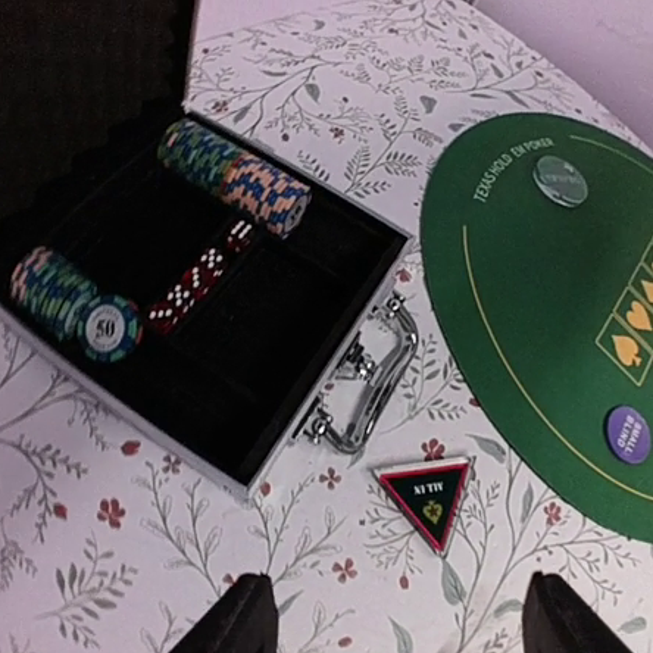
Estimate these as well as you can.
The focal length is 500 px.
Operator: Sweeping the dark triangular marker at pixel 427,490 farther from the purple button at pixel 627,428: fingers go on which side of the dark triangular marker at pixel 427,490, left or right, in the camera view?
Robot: Right
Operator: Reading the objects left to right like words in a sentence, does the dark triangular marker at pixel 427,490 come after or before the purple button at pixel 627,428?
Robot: Before
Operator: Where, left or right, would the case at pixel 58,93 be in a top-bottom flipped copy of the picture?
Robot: Left
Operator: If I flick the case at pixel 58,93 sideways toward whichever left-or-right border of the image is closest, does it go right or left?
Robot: Left
